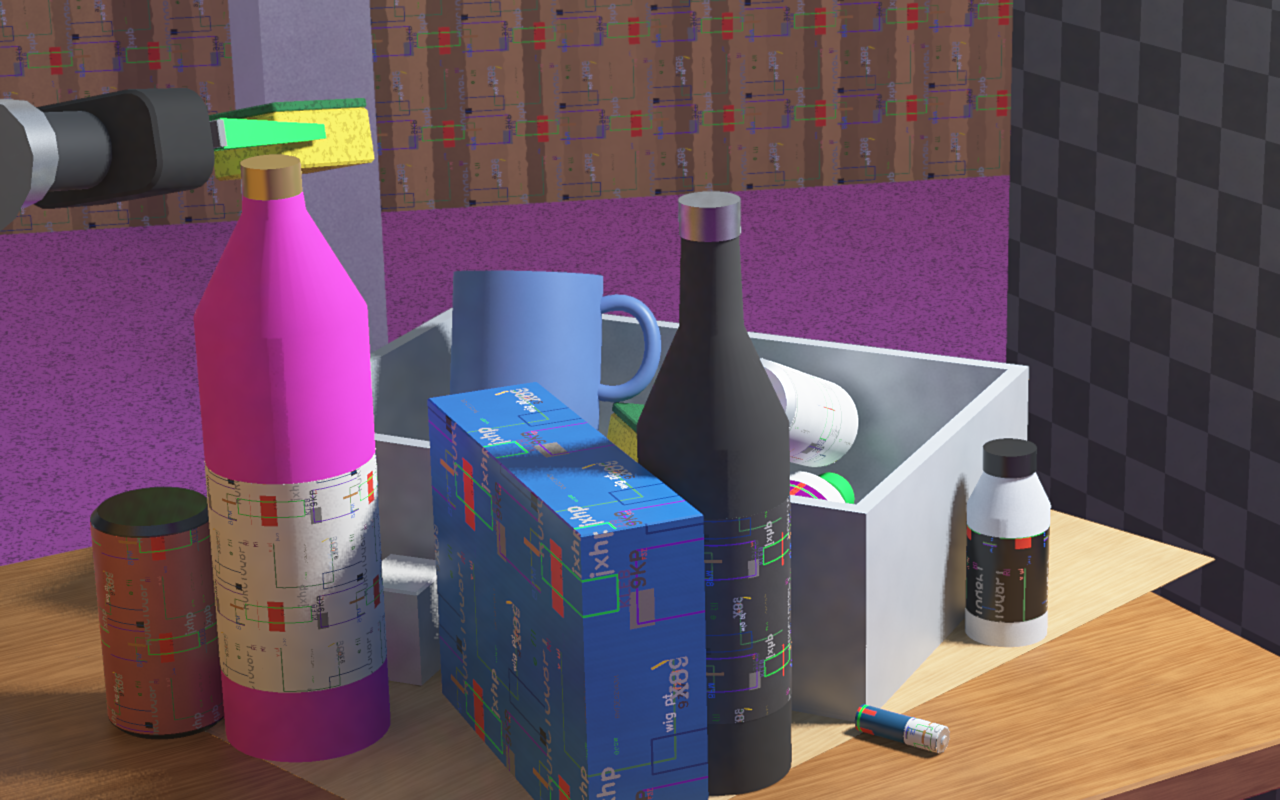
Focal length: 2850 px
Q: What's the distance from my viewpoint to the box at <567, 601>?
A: 1.35 meters
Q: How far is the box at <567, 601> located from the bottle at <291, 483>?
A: 0.18 meters
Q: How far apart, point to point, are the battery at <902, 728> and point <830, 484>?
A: 0.27 meters
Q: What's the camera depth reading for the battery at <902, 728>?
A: 1.48 meters
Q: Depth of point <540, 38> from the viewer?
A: 4.89 meters
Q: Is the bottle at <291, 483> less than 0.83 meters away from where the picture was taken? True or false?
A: False
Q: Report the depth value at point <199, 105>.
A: 1.62 meters
